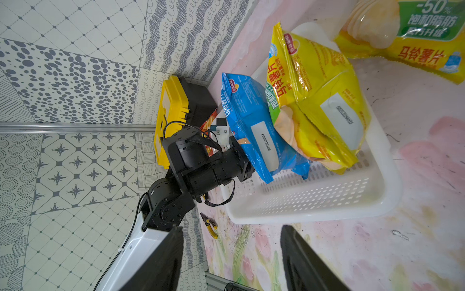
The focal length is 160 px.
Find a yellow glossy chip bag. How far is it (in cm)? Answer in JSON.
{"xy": [317, 104], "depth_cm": 18.1}
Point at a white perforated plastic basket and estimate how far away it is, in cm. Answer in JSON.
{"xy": [362, 193], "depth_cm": 22.0}
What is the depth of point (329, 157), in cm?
14.0
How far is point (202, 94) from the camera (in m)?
0.647
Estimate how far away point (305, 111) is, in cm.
18.3
